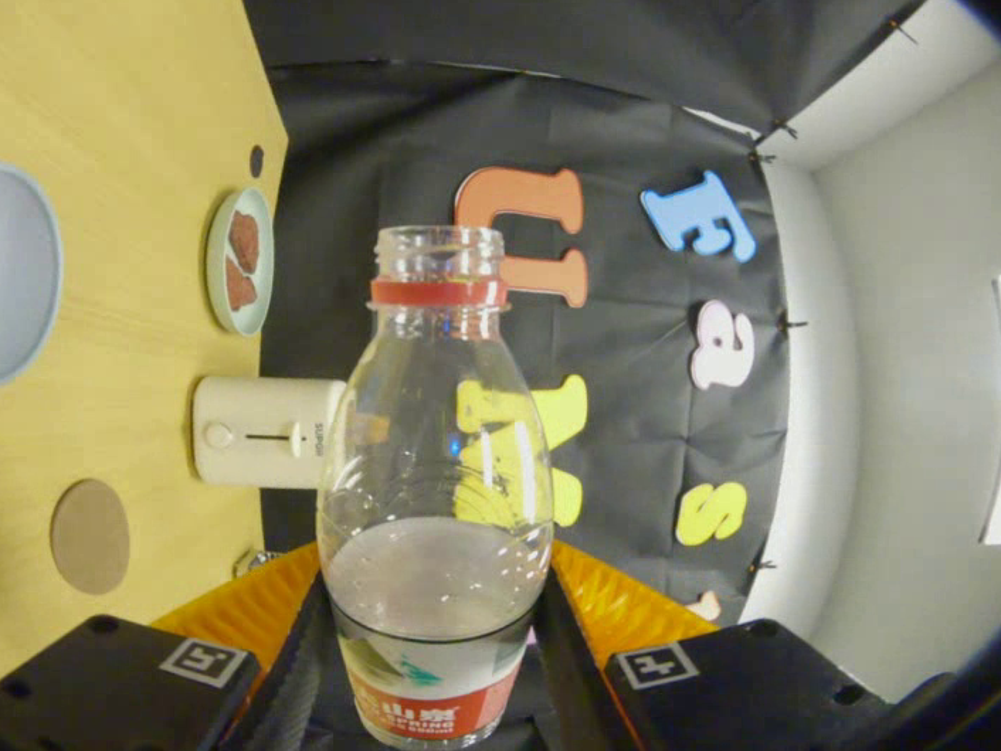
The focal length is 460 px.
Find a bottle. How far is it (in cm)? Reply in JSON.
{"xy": [433, 489], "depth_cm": 9.7}
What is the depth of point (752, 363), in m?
1.037
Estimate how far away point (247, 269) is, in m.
0.571
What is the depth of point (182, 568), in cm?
35.0
